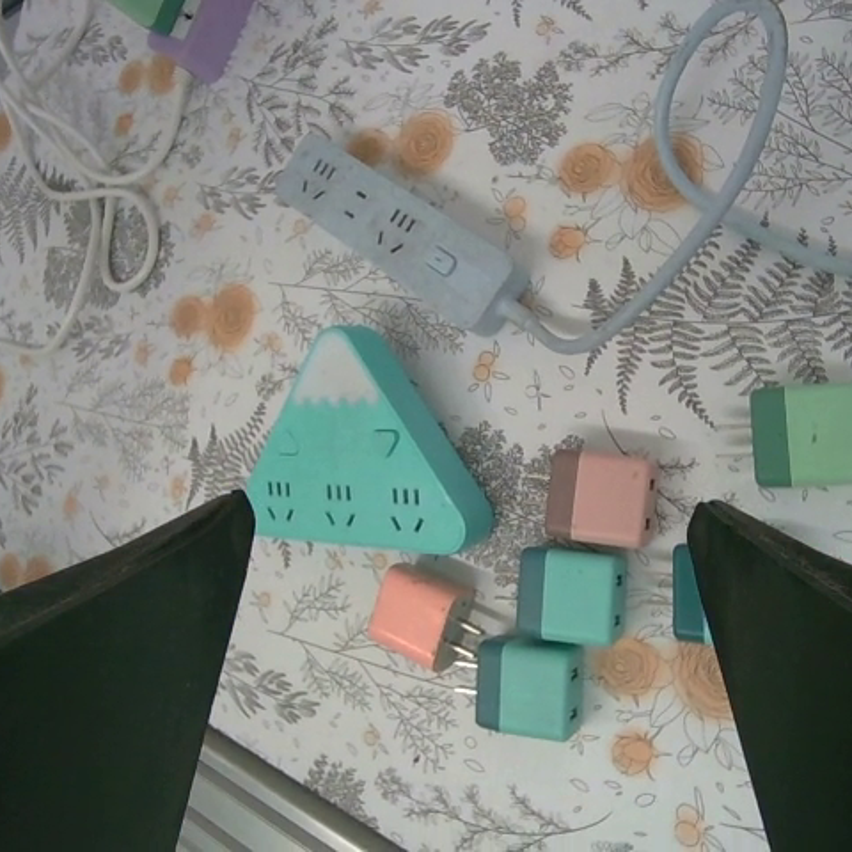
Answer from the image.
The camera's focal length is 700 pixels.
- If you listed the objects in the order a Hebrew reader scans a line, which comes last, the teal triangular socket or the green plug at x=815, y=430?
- the teal triangular socket
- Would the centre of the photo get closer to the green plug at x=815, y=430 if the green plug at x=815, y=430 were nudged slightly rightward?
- no
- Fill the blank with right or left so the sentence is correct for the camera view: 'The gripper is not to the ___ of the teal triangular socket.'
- left
